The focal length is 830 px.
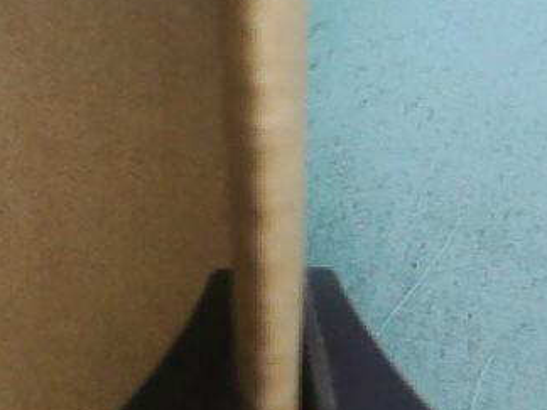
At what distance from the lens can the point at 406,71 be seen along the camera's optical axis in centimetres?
40.0

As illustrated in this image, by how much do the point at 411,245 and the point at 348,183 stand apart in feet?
0.13

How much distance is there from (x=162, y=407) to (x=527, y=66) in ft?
1.15

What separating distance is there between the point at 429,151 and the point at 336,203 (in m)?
0.05

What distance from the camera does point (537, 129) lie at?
1.281 ft

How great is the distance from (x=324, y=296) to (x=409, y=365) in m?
0.27

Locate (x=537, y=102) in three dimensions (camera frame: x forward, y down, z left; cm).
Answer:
(39.3, -4.9, -12.5)

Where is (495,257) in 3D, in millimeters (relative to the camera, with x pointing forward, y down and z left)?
(379, 23, -99)

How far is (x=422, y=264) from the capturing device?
38.0cm

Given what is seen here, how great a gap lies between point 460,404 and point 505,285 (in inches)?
2.14

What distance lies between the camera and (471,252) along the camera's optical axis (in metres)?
0.38

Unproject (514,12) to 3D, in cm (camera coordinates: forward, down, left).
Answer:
(40.4, -9.4, -11.8)

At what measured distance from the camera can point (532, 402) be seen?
36.5cm

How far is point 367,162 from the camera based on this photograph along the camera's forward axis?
39.2 cm

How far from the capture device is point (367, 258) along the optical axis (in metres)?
0.38

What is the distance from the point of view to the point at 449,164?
38.9 centimetres

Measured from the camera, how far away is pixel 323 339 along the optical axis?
3.98 inches

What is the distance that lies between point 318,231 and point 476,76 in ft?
0.35

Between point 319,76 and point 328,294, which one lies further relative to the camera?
point 319,76
